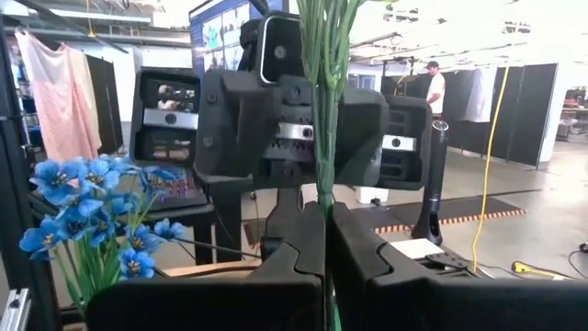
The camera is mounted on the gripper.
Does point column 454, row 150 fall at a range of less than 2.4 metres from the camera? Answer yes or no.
No
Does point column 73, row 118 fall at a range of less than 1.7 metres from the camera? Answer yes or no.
No
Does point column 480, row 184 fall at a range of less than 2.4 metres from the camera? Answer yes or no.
No
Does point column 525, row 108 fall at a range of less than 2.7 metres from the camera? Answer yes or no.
No
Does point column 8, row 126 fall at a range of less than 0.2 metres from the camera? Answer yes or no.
No
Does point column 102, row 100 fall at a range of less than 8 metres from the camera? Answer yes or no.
Yes
